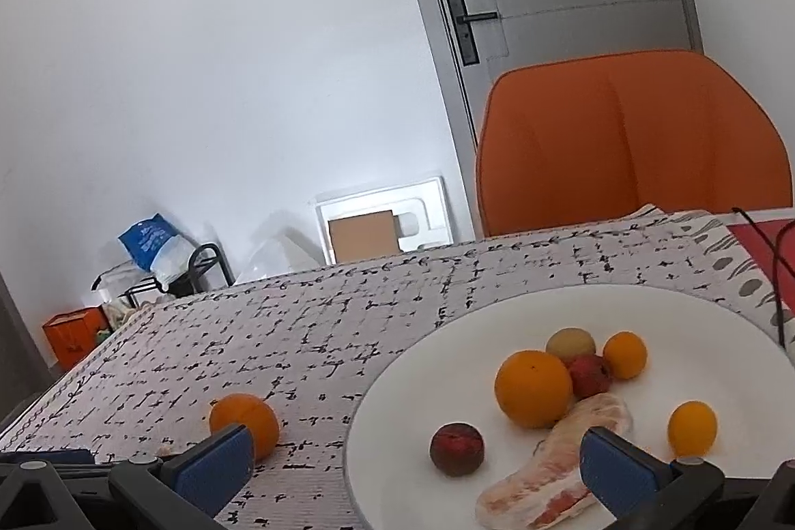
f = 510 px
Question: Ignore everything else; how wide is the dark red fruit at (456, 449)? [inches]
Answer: 1.0 in

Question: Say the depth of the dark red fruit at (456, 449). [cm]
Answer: 22.7 cm

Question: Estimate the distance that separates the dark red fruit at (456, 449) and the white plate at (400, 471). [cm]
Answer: 2.8 cm

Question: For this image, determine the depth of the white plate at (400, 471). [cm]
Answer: 22.3 cm

